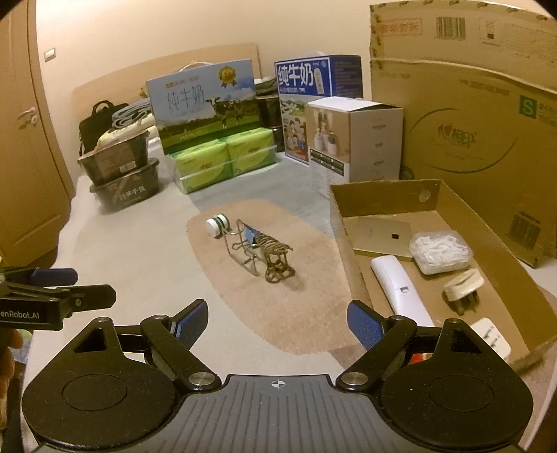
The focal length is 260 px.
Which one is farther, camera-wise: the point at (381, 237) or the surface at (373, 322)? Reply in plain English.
Of the point at (381, 237) and the surface at (373, 322), the one with the larger depth is the point at (381, 237).

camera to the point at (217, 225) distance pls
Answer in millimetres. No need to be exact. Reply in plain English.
The depth of the point at (217, 225) is 425 mm.

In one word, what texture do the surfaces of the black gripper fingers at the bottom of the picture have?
Ribbed

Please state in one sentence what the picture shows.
The picture shows a black robotic gripper in front of a white table that holds an open cardboard box with several items inside, a wire-framed object, and various boxes and containers towards the back.

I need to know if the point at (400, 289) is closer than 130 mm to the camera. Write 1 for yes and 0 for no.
0

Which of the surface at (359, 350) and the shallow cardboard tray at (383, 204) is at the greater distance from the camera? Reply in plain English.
Comparing the surface at (359, 350) with the shallow cardboard tray at (383, 204), the object at greater depth is the shallow cardboard tray at (383, 204).

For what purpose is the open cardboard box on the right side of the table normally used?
It is normally used to hold, store or transport items.

